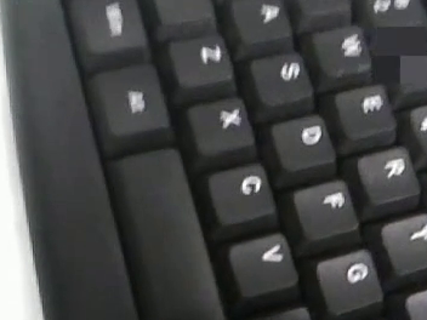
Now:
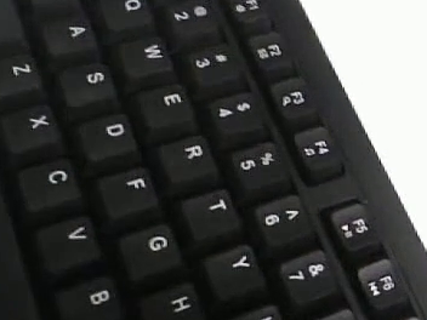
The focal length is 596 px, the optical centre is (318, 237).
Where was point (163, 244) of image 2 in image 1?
[362, 274]
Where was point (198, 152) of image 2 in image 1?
[399, 167]
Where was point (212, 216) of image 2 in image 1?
[415, 246]
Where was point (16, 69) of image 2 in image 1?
[205, 53]
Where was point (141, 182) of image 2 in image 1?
[338, 200]
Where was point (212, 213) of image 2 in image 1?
[415, 243]
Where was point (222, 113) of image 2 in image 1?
[424, 126]
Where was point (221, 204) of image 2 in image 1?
[424, 232]
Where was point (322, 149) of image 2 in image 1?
out of view
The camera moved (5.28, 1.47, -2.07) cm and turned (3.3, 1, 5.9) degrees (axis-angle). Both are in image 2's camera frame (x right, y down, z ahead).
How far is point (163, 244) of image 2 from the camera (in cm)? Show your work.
Same point in image 1: (362, 274)
Lens distortion: small
Corrected for the turn = (362, 274) rotated by (-3.3, -1, -5.9) degrees = (357, 304)
Parallax in x = 357 - 163 = 194 px
Pixels from centre = 357 - 318 = 39 px
Depth = (focal length * move right - pixels from centre * move ahead) / parallax = (596 * 5.28 - 39 * (-2.07)) / 194 = (3146.88 - (-80.73)) / 194 = 3227.61 / 194 = 16.6 cm
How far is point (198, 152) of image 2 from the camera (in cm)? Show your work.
Same point in image 1: (399, 167)
Lens distortion: small
Corrected for the turn = (399, 167) rotated by (-3.3, -1, -5.9) degrees = (382, 194)
Parallax in x = 382 - 198 = 184 px
Pixels from centre = 382 - 318 = 64 px
Depth = (focal length * move right - pixels from centre * move ahead) / parallax = (596 * 5.28 - 64 * (-2.07)) / 184 = (3146.88 - (-132.48)) / 184 = 3279.36 / 184 = 17.8 cm
